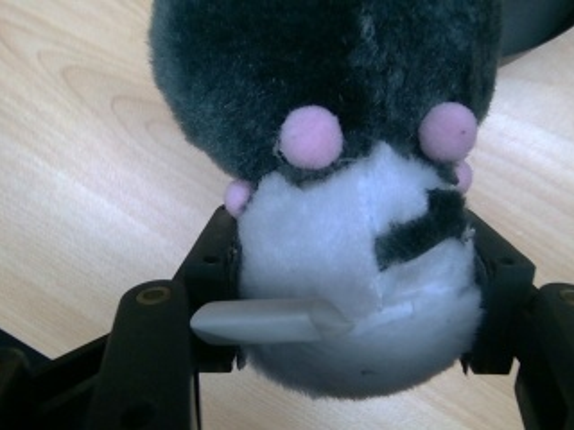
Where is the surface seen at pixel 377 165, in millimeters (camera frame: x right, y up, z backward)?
(14, 8, -60)

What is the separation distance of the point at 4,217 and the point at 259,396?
0.167 metres

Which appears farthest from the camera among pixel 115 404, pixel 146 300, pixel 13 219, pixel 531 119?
pixel 13 219

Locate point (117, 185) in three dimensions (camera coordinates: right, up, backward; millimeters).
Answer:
(-89, 16, -209)

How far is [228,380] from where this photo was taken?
0.213 meters

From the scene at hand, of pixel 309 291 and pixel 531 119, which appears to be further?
pixel 531 119

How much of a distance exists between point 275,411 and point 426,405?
82 mm

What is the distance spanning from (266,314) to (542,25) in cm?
20.9

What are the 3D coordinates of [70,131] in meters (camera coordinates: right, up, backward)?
(-0.112, 0.044, -0.209)

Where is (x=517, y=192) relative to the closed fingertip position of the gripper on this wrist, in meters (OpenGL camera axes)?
(0.105, 0.018, -0.083)

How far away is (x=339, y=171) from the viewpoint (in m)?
0.061

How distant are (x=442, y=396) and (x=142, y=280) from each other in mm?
173

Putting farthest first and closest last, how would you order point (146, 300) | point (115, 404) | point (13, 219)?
1. point (13, 219)
2. point (146, 300)
3. point (115, 404)

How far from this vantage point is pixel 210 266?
0.074 meters

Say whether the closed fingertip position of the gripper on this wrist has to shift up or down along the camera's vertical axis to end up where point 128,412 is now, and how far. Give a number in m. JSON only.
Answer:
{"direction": "down", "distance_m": 0.018}

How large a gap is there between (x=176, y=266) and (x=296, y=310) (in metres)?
0.162

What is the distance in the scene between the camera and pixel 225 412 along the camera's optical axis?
0.215 m

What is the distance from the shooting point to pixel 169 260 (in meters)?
0.210

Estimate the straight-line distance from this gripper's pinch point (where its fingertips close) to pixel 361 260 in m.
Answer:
0.053

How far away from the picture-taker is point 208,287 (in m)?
0.074

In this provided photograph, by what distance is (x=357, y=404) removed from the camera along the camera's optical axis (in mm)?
209

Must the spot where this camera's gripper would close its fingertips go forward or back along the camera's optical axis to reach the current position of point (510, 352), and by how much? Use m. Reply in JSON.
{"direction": "back", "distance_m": 0.039}

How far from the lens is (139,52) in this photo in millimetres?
203

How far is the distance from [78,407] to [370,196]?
0.056m

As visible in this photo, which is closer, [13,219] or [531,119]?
[531,119]

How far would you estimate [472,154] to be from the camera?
19.5 centimetres
